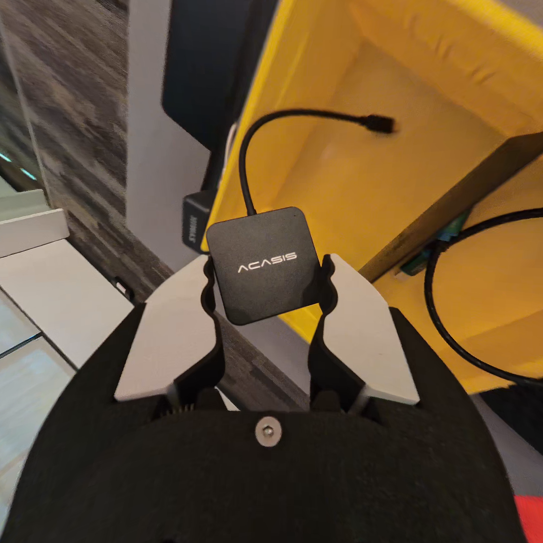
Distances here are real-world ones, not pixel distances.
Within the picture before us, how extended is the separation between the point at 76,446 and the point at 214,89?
31.5cm

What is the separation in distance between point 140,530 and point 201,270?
3.30 inches

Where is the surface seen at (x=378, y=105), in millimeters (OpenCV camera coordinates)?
(89, -138, 190)

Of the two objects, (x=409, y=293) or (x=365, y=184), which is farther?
(x=409, y=293)

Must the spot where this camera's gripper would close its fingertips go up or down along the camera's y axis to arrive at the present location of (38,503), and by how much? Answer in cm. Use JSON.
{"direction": "down", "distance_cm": 5.1}

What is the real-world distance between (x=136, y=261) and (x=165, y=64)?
2.197 meters

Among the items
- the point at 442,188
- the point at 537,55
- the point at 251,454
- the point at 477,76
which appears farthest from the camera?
the point at 442,188

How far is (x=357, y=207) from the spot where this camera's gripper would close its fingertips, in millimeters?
140

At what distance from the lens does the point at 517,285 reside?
0.199m

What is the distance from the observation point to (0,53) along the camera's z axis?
5.487ft

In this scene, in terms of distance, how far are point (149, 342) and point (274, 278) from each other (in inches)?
2.81

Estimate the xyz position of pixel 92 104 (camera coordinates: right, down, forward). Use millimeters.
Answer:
(-1131, -1051, 1436)

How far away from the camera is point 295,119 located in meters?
0.189

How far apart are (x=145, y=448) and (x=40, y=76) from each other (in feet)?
8.425

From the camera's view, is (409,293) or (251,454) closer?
(251,454)

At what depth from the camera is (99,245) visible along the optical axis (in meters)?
2.405

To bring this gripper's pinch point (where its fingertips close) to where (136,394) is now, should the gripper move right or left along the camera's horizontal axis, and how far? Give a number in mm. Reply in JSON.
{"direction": "left", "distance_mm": 34}

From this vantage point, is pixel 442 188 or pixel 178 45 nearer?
pixel 442 188

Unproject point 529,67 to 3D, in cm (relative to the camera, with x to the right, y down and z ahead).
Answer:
(10.4, -8.2, 9.1)

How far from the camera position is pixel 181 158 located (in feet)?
1.064

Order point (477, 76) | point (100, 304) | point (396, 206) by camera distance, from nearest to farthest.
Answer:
point (477, 76), point (396, 206), point (100, 304)

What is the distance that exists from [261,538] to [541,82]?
0.176 meters

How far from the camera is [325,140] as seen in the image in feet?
0.725

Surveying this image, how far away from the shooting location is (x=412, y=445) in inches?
2.00

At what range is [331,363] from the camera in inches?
2.69

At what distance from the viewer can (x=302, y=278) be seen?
13.1cm

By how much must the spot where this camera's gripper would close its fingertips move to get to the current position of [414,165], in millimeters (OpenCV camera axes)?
(124, -83, 51)
